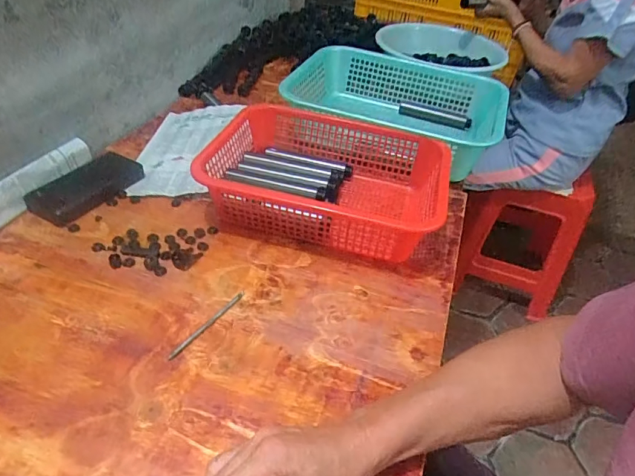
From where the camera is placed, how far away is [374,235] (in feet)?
1.869

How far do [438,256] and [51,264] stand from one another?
501 millimetres

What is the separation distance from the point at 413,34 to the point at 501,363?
2.605 ft

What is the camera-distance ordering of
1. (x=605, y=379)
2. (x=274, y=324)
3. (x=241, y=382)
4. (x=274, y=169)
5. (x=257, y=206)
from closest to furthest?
(x=605, y=379), (x=241, y=382), (x=274, y=324), (x=257, y=206), (x=274, y=169)

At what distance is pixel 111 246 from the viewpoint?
1.876ft

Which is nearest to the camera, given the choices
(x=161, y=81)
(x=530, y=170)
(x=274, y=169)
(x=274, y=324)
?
(x=274, y=324)

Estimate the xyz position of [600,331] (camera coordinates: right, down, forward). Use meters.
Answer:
(0.230, 0.076, 0.358)

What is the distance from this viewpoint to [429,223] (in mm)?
522

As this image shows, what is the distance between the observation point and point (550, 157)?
103.4 cm

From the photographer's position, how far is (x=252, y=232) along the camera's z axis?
23.78 inches

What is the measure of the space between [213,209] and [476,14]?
76.0cm

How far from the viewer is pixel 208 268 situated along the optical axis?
1.841ft

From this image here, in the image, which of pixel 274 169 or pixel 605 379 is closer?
pixel 605 379

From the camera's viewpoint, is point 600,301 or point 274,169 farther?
point 274,169

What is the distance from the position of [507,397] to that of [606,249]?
1.370 m

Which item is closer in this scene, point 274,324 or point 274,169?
point 274,324

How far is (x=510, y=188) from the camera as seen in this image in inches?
42.97

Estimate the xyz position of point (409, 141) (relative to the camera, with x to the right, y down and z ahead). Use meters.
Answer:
(0.142, -0.149, 0.682)

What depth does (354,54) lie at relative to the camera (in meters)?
0.870

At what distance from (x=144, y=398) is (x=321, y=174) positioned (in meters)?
0.384

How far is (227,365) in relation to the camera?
18.23 inches

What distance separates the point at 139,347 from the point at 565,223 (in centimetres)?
112.0

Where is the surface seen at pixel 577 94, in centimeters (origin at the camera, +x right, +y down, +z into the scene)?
(56.9, -31.4, 96.2)
